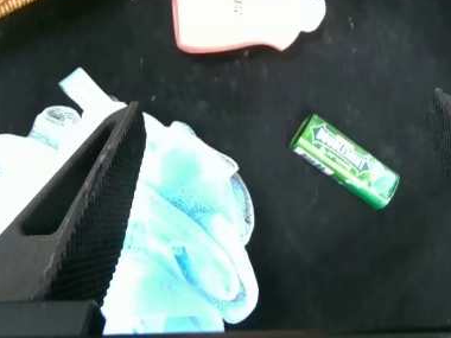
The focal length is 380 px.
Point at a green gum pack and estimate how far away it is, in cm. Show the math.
Pixel: (345, 160)
Edge pixels: (299, 129), (393, 195)
Apparent size = √((393 - 299)² + (195 - 129)²) = 115 px
True size ≈ 8.4 cm
Depth = focal length × true size / apparent size = 380 × 8.4 / 115 = 27.8 cm
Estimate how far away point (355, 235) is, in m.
0.28
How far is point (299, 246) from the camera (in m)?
0.26
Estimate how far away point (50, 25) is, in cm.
25.3
